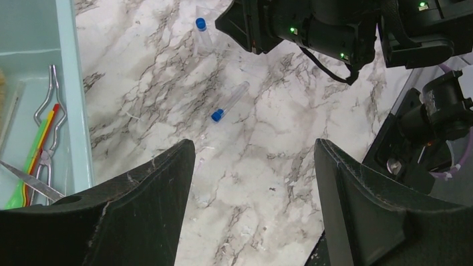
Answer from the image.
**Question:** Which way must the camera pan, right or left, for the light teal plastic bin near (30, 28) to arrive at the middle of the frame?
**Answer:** left

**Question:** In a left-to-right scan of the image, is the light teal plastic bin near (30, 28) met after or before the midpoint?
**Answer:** before

